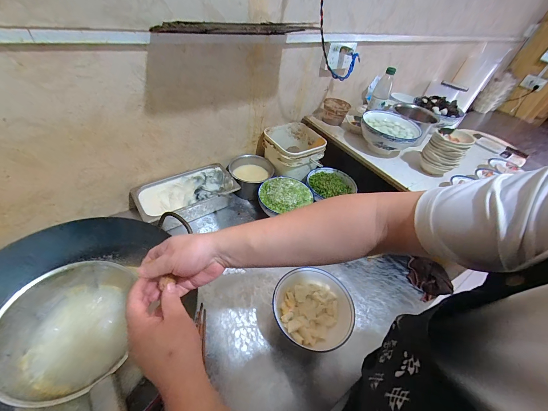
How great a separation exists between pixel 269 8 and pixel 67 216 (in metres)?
0.869

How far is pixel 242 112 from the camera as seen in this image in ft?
2.820

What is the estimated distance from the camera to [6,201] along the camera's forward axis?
625 mm

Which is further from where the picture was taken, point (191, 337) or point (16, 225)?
point (16, 225)

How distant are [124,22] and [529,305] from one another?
81.0cm

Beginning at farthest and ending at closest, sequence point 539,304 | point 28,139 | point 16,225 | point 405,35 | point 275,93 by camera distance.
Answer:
point 405,35 → point 275,93 → point 16,225 → point 28,139 → point 539,304

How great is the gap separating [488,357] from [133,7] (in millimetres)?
824

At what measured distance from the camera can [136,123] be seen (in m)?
0.682

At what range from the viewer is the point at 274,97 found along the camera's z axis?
90.3 centimetres

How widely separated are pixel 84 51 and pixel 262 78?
488 mm

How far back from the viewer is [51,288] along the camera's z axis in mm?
469

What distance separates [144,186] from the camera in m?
0.805

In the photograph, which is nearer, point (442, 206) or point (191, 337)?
point (442, 206)

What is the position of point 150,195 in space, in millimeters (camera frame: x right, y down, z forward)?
(-405, -32, 779)

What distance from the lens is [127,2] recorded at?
20.22 inches

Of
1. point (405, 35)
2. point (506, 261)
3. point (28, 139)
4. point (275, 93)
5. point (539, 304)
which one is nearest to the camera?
point (539, 304)

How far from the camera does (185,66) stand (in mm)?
655

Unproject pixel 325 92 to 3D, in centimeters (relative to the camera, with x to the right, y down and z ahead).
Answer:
(22.5, -49.4, 103.6)

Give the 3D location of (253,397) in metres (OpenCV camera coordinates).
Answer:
(-0.045, 0.428, 0.531)

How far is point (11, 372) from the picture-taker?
15.39 inches

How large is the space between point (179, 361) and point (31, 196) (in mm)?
700

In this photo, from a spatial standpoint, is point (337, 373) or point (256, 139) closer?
point (337, 373)

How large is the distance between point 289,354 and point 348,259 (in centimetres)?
37.9
